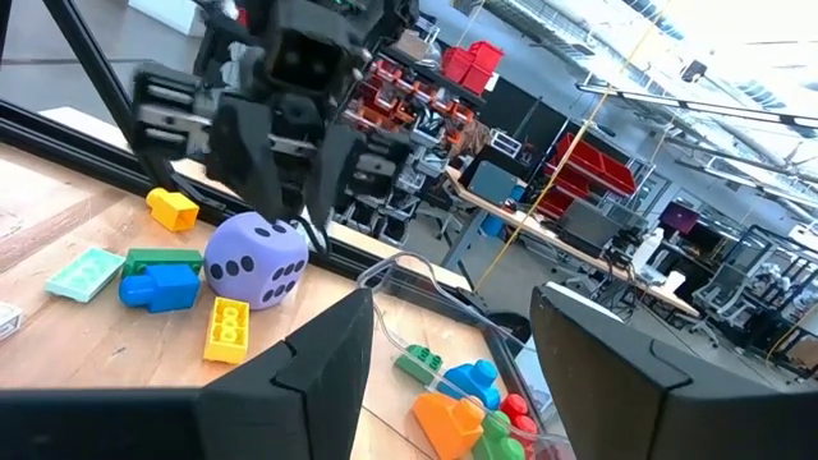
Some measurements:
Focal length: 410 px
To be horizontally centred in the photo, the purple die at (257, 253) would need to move right.
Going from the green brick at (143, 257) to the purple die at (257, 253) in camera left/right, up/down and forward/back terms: 9.6 cm to the right, 0.2 cm up and 3.1 cm forward.
